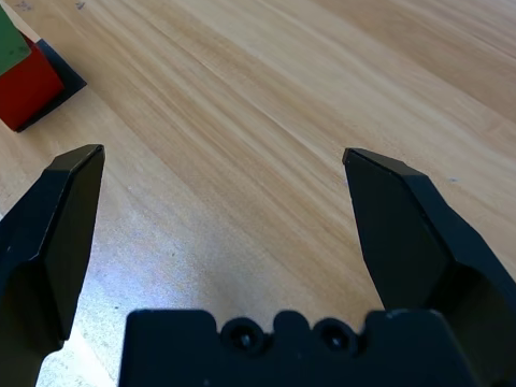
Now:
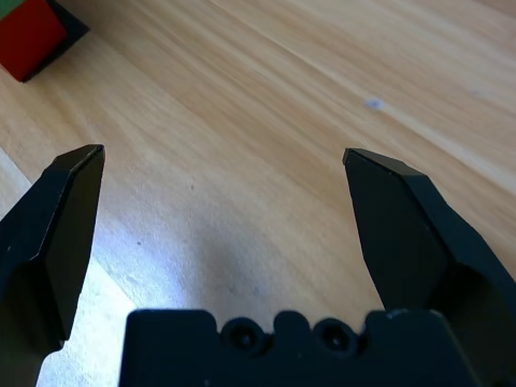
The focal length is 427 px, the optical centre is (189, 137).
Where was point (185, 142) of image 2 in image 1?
[170, 207]
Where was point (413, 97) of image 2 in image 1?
hidden
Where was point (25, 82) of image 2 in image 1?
[19, 131]
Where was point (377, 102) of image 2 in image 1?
hidden
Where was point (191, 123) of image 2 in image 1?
[177, 188]
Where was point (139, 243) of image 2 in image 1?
[116, 307]
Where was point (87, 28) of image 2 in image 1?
[84, 83]
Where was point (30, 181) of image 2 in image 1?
hidden
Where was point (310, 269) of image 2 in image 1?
hidden
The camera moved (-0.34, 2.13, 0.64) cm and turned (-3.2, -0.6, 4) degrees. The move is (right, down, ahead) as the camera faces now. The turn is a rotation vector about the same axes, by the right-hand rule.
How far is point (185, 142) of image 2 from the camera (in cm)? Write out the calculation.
Match in image 1: (170, 207)
Lens distortion: small
Without the rotation = (170, 207) rotated by (3.2, 0.6, -4) degrees = (179, 184)
Disparity in y = 184 - 142 = 42 px
Pixels from centre = 184 - 137 = 47 px
Depth = (focal length * move down - pixels from centre * move ahead) / disparity = (427 * 2.13 - 47 * 0.64) / 42 = (909.51 - 30.08) / 42 = 879.43 / 42 = 20.9 cm
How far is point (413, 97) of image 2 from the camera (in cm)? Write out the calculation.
Match in image 1: hidden, so can't triangulate
Depth: about 19.8 cm
